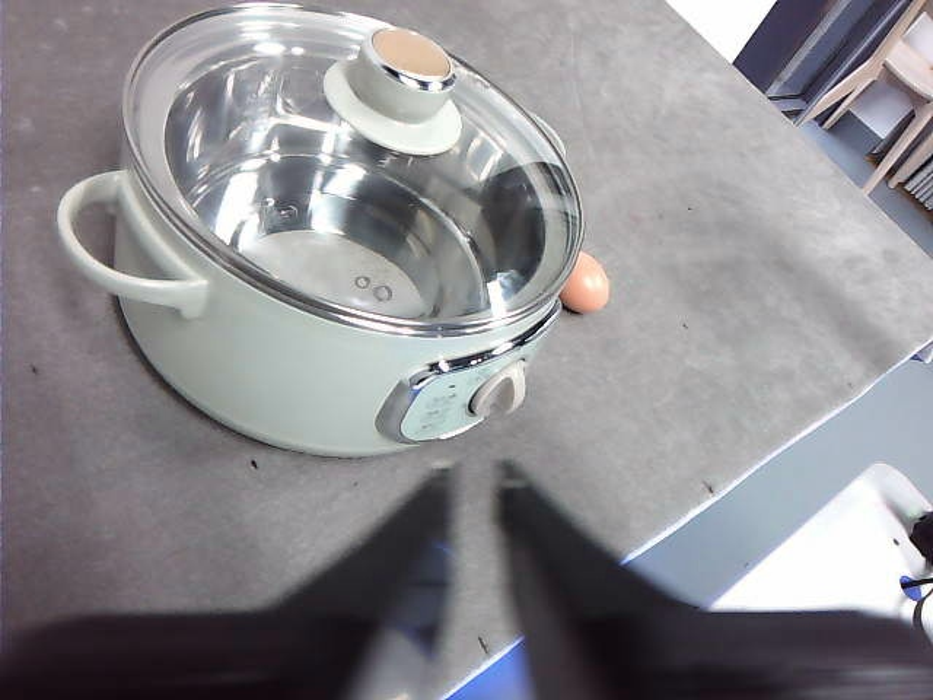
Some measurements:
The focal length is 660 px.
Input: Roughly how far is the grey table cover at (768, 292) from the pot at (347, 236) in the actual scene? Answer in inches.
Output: 17.5 inches
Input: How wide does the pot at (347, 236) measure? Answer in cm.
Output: 21.3 centimetres
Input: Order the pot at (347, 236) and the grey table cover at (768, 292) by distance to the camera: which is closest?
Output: the pot
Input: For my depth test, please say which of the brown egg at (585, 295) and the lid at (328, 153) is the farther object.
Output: the brown egg
